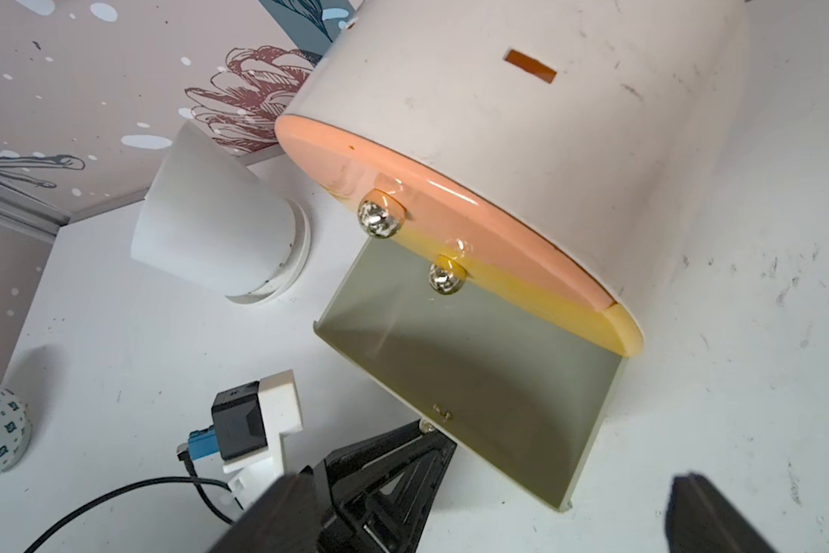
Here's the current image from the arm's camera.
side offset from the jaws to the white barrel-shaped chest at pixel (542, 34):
Right 0.8 in.
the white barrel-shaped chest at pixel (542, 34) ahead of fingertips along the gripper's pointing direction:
6.3 in.
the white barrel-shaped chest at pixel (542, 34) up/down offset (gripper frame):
Up 2.1 in.
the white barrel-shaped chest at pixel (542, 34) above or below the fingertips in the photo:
Above.
